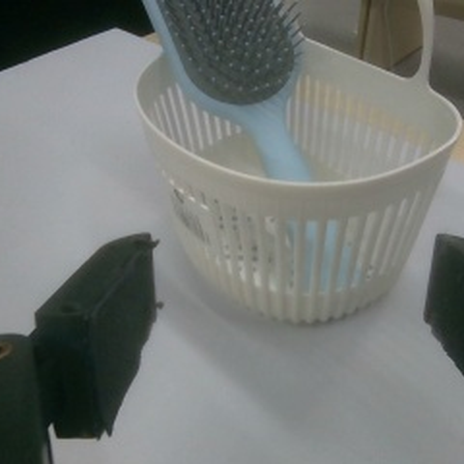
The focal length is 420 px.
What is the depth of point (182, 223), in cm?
21.7
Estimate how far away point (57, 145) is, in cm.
36.0
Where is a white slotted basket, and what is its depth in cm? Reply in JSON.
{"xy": [374, 124], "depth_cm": 22.9}
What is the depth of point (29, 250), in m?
0.275
